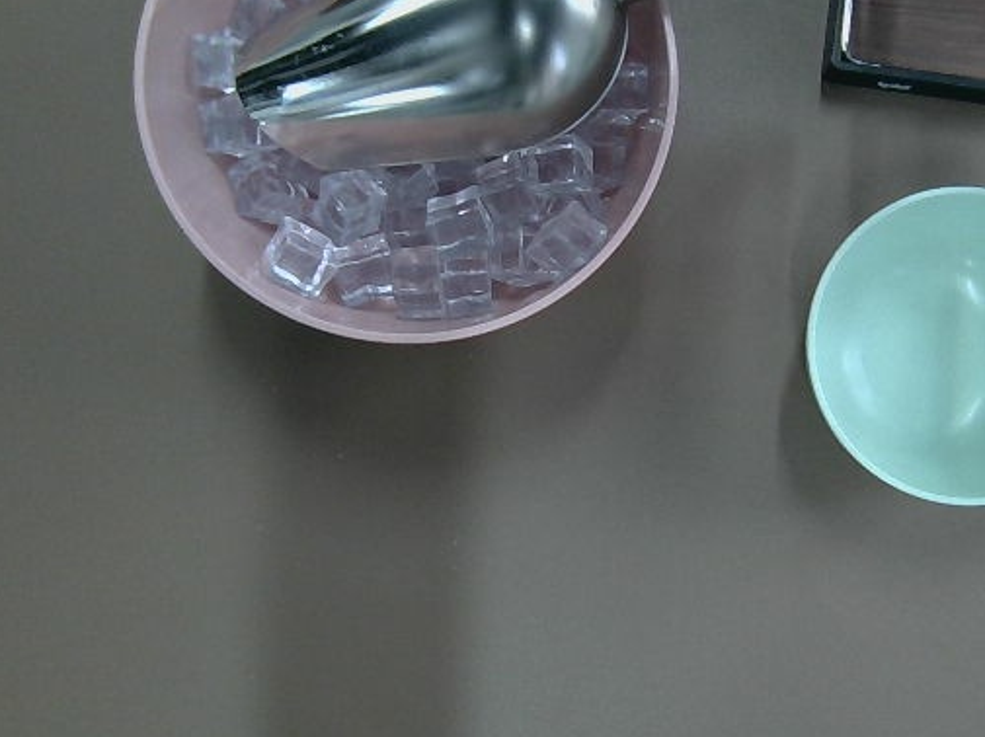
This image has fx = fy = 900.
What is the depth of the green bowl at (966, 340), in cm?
38.7
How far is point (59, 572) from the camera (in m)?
0.41
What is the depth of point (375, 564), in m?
0.42
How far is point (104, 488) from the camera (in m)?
0.41
